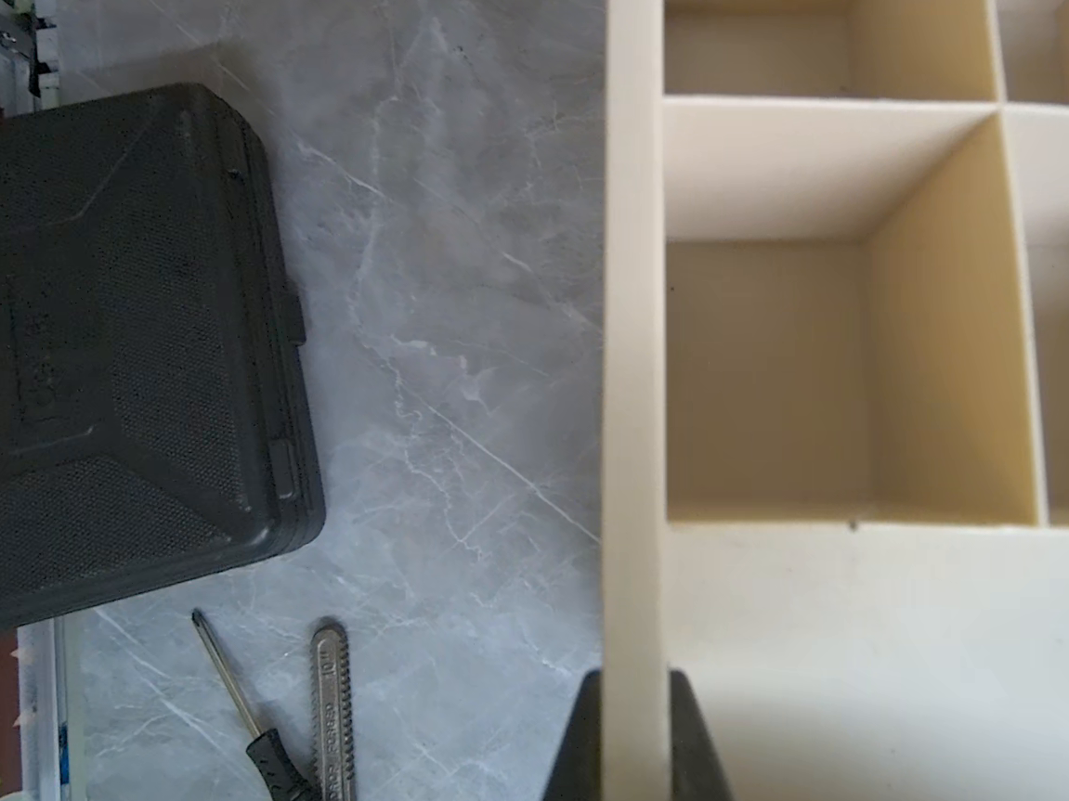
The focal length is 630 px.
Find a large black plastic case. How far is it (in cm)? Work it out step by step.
Location: (54, 250)
Edge pixels: (3, 122), (104, 601)
Apparent size = √((104 - 3)² + (601 - 122)²) = 490 px
Actual size ≈ 22.6 cm
Distance from the camera = focal length × actual size / apparent size = 630 × 22.6 / 490 = 29.1 cm
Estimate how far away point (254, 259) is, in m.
0.325
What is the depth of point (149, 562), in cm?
28.3
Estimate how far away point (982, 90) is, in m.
0.120
